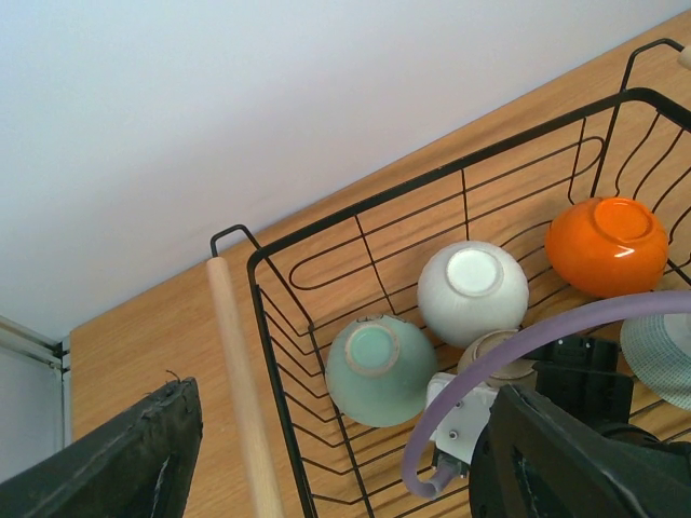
Q1. Where is the pale cross-hatched bowl near (659, 356) left-right relative to the gripper fingers, and how far? [centimeters] A rough figure will do.
A1. 27 centimetres right

